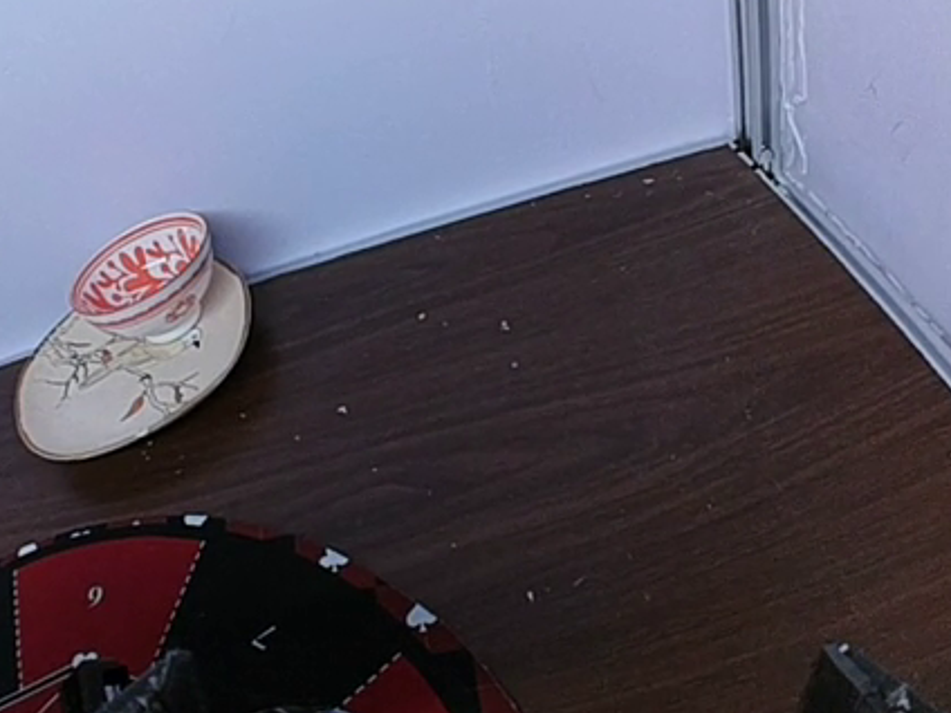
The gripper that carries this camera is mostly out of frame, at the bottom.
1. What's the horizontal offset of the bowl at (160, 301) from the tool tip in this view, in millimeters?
223 mm to the left
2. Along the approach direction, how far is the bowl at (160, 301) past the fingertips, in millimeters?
362 mm
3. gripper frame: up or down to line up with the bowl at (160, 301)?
down
